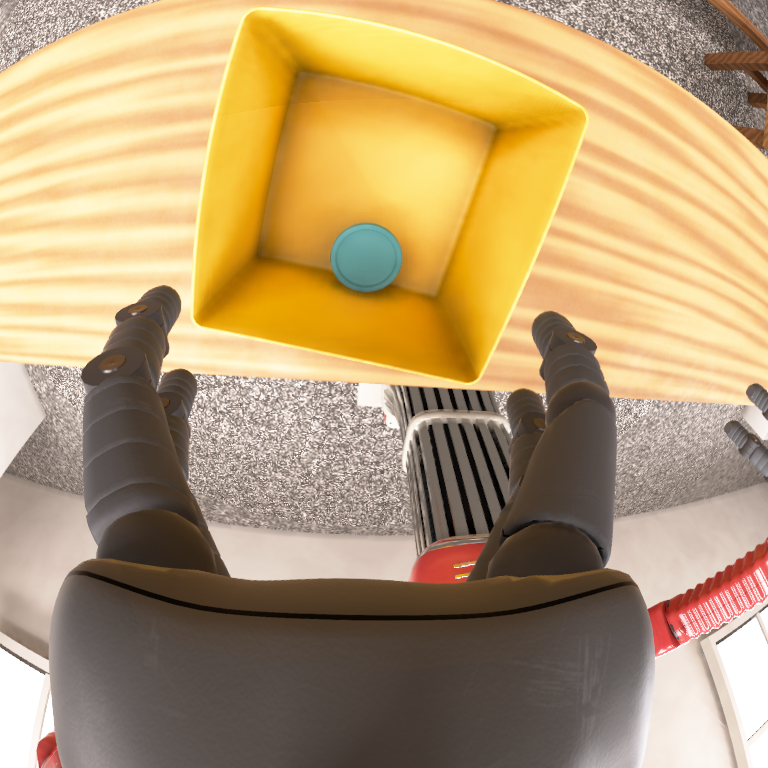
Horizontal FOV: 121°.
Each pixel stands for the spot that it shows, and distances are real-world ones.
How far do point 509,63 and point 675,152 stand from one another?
0.257 meters

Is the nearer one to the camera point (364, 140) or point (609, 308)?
point (364, 140)

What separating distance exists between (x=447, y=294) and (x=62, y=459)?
2.693 meters

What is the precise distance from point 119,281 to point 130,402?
0.456m

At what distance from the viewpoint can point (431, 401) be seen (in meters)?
0.884

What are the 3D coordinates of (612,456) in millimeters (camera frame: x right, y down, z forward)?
(46, 15, 62)

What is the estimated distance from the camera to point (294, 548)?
2.025 meters

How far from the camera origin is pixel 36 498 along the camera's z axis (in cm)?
180.0

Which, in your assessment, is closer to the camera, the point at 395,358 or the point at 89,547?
the point at 395,358

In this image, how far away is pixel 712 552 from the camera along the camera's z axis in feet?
6.510

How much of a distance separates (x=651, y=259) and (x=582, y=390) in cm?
48.2

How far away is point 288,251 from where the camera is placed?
0.376 m

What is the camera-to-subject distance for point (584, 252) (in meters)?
0.388

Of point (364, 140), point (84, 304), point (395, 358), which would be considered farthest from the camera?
point (84, 304)

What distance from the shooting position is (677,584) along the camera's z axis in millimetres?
1801

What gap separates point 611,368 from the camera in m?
0.493

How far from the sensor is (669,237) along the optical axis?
0.368 metres

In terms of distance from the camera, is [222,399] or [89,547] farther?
[89,547]

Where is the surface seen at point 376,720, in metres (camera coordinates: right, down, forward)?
(-0.001, 0.027, 0.020)

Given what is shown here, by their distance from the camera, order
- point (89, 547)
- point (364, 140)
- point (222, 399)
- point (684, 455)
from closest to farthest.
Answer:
point (364, 140) → point (222, 399) → point (89, 547) → point (684, 455)

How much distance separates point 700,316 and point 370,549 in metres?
2.094

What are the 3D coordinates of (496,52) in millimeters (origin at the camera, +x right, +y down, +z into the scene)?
(117, -346, 253)

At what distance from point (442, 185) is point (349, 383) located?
1189 millimetres
